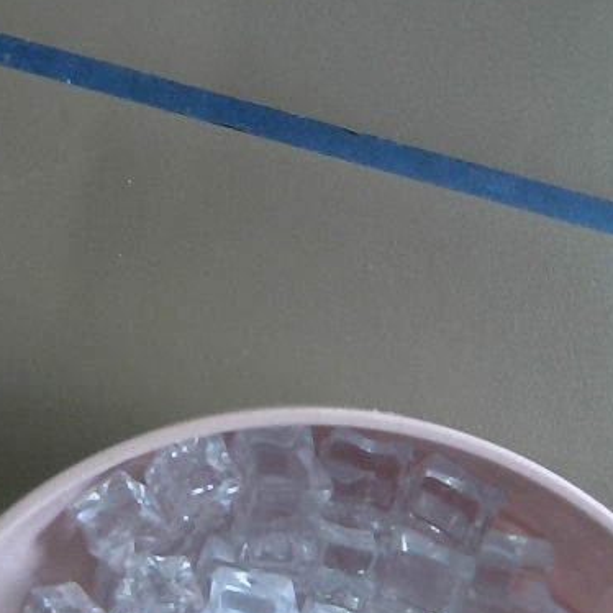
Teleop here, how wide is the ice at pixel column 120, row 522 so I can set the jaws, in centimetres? ~2.3 cm
